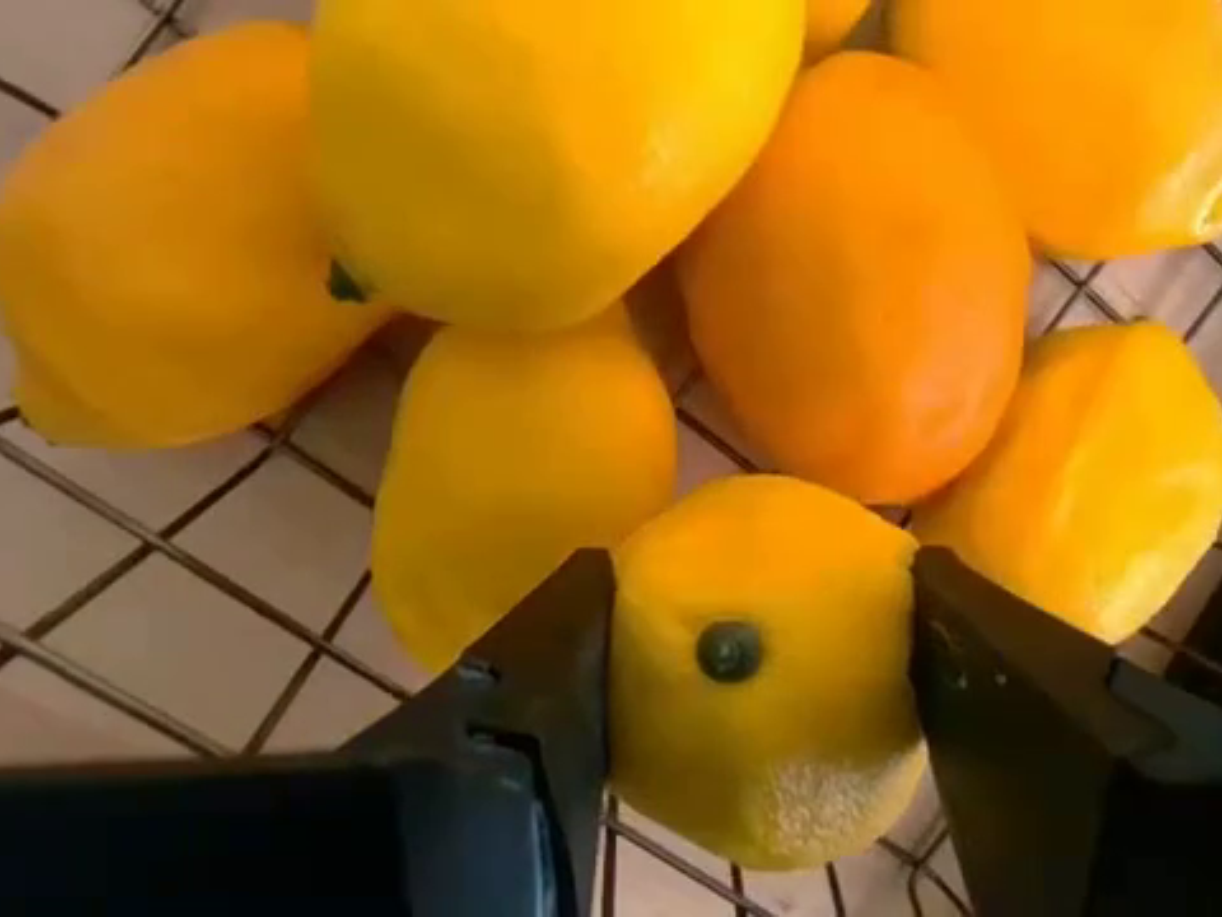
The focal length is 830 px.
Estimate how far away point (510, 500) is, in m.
0.125
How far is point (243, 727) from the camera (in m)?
0.166
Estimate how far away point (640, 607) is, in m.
0.091
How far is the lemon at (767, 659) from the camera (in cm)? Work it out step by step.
Actual span ~ 4.5 cm
Endpoints: (767, 477), (767, 867)
Span in the image = 867 - 477 = 390 px
Depth = focal length * actual span / span in the image = 830 * 4.5 / 390 = 9.6 cm
